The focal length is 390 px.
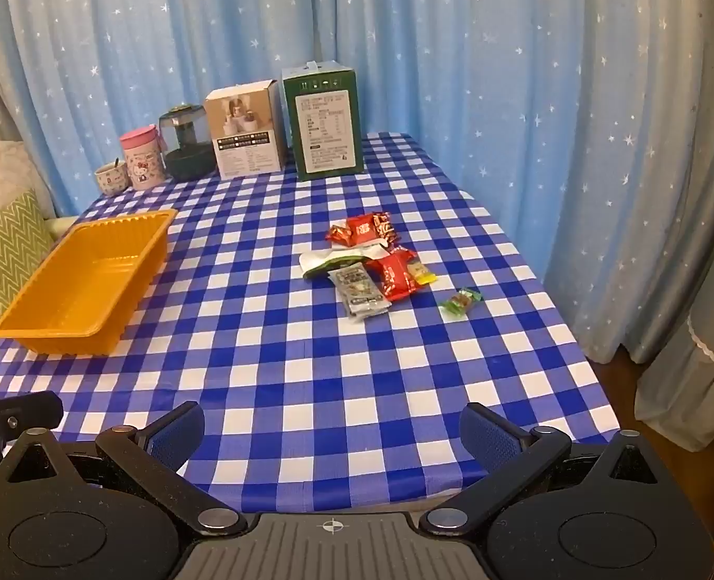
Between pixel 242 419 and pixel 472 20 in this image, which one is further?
pixel 472 20

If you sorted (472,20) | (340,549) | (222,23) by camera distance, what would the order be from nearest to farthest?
(340,549) < (472,20) < (222,23)

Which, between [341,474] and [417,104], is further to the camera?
[417,104]

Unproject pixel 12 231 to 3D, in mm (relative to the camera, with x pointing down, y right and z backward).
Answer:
(-231, -1213, -975)

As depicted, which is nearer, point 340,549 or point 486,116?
point 340,549

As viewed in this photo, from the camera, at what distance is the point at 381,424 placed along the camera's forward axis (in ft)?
1.060

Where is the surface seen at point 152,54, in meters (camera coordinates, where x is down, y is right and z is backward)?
(-0.705, -0.582, -0.881)

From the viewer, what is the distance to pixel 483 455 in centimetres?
10.6

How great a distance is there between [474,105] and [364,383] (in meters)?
0.847

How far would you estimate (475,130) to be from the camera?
0.957 metres

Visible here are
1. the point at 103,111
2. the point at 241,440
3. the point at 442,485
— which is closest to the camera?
the point at 442,485

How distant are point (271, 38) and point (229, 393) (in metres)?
0.824

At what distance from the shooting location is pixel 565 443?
0.248 ft

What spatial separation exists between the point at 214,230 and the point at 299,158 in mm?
218

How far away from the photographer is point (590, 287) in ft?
3.696

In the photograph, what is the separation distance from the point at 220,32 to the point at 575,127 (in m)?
1.002

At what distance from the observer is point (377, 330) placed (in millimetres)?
414

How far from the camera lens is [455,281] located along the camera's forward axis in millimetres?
470

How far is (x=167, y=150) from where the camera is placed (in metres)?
0.786

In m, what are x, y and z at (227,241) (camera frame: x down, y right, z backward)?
(-0.076, -0.199, -0.580)

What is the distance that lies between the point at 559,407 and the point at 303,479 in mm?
238

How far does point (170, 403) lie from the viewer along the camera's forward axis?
1.147 ft

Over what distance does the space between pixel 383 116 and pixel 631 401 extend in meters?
1.263
